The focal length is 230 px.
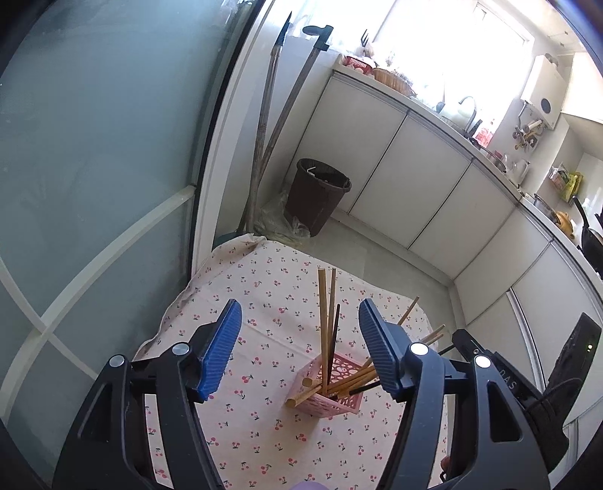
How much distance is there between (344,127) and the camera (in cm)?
99.8

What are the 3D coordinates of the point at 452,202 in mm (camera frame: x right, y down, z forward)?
(778, -224, 1007)

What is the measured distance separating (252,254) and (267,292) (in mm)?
107

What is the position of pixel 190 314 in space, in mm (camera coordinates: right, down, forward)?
(-185, 113, 345)

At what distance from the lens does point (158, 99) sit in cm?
14.7

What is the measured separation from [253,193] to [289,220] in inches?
18.29

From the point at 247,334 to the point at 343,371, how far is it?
168 mm

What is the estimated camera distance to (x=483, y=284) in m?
0.94

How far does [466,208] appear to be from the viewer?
992mm

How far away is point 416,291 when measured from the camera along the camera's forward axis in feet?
3.71

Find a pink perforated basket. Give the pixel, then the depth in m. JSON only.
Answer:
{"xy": [341, 409], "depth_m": 0.234}

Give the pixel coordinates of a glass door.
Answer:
(94, 151)

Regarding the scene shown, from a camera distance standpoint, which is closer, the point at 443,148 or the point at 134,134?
the point at 134,134

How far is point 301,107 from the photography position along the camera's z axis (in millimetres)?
839

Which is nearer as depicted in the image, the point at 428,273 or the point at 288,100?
the point at 288,100

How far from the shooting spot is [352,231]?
1278 millimetres

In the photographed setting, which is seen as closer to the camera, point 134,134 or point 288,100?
point 134,134

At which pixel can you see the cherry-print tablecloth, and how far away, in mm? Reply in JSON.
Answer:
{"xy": [264, 302], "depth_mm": 428}

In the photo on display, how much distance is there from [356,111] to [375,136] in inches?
5.86

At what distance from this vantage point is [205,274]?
423mm
